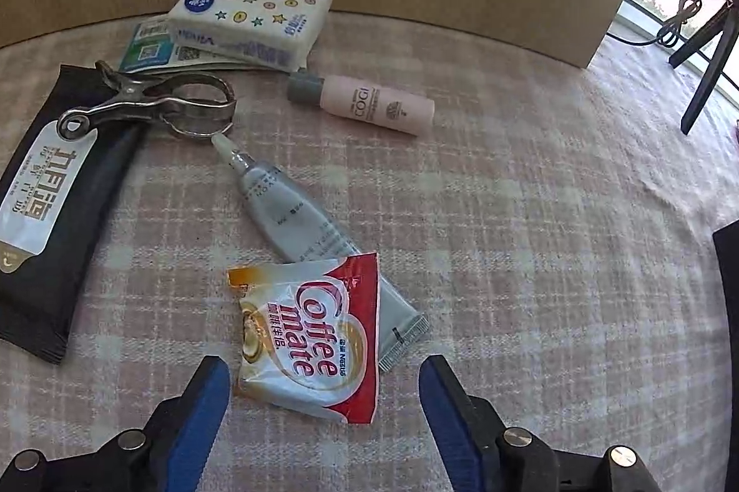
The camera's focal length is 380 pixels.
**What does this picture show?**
A robot gripper is over a checked cloth with small packets, a squeeze tube, a pink bottle and a metal tool lying on it.

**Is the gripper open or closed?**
The gripper is open.

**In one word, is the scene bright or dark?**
Bright

**Let's figure out how wide the Coffee mate sachet located at (309, 338) is. (in m)**
It measures about 0.049 m.

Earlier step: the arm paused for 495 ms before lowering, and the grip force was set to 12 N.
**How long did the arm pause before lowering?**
495 ms

